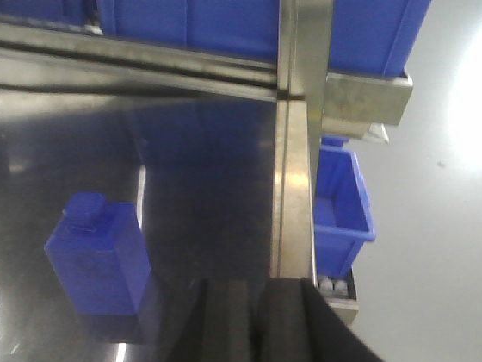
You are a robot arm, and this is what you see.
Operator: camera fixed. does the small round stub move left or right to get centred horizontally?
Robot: Right
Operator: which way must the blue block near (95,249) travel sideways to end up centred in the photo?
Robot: Right
